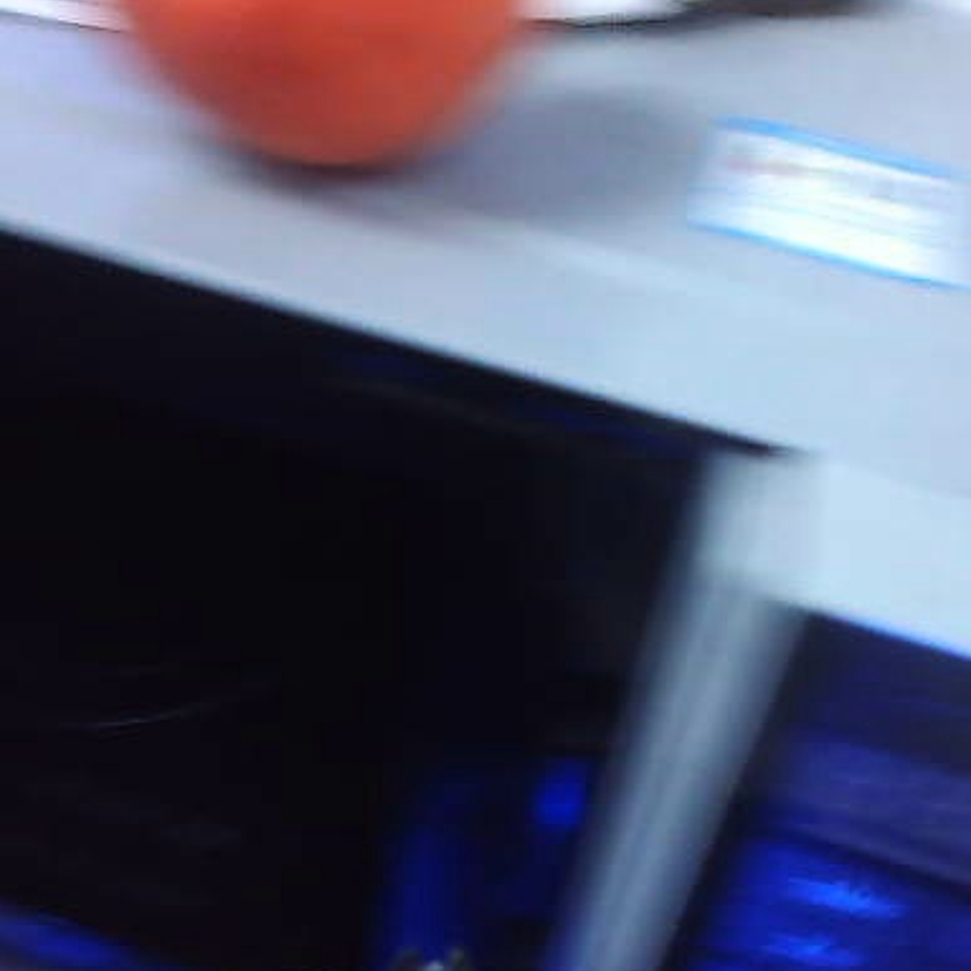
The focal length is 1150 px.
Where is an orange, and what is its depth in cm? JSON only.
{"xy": [325, 26], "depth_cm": 15.1}
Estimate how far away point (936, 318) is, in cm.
19.0
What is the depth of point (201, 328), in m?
0.17
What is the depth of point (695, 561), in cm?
17.4
